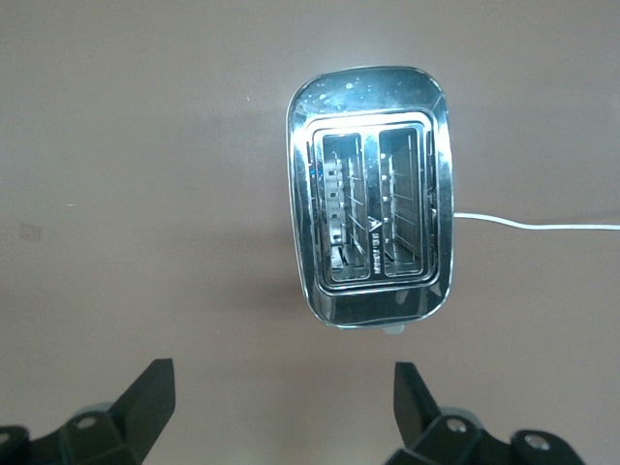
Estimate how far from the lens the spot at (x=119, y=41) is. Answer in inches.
19.4 inches
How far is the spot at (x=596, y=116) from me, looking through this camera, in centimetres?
52.6 centimetres
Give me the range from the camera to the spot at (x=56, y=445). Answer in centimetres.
10.1 centimetres
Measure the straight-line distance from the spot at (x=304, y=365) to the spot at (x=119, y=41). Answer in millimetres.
529 millimetres
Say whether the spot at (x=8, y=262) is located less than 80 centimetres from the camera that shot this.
yep
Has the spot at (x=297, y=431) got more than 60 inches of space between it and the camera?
nope
